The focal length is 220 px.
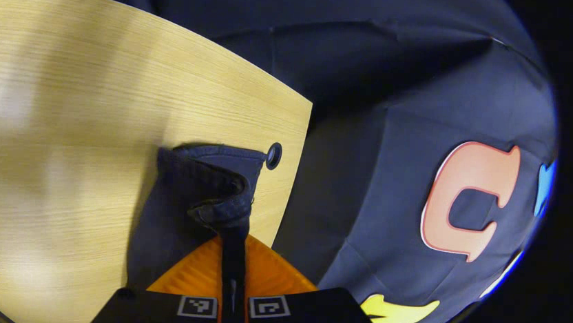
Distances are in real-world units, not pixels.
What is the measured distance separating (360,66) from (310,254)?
536 mm

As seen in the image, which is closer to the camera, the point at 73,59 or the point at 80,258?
the point at 73,59

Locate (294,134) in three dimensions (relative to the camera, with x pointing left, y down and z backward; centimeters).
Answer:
(-1.9, -6.8, -48.5)

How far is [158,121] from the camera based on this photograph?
18.6 cm

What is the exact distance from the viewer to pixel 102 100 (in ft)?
0.412

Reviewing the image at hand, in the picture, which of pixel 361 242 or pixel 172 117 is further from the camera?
pixel 361 242

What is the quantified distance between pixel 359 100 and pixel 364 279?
19.08 inches

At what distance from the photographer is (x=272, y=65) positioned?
1.935 feet

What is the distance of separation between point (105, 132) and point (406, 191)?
517 mm

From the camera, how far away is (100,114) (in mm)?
128

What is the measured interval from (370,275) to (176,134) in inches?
21.28

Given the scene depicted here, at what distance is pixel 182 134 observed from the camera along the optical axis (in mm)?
219

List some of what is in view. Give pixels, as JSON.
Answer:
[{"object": "table", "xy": [40, 138]}, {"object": "jeans", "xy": [173, 208]}]

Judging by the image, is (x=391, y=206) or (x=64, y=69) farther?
(x=391, y=206)

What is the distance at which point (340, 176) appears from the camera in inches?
19.55

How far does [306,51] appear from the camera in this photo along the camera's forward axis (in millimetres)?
537

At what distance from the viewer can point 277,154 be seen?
441mm

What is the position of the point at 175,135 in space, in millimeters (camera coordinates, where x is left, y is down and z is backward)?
(117, -31, -211)
